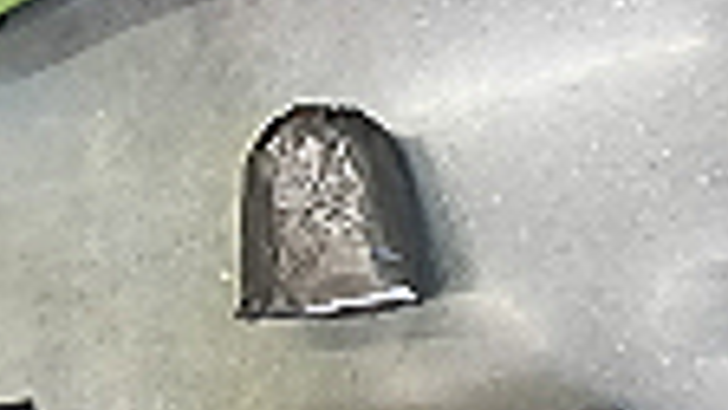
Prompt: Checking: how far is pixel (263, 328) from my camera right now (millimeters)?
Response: Its depth is about 1171 millimeters.

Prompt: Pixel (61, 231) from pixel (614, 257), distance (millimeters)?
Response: Straight line: 1373 millimeters.

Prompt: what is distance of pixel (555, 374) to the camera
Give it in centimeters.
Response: I'd estimate 83.2 centimeters.

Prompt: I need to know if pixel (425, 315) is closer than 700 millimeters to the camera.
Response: No

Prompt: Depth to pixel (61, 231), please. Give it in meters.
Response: The depth is 1.597 meters.

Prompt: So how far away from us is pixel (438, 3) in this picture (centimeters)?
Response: Estimated at 99.4 centimeters.

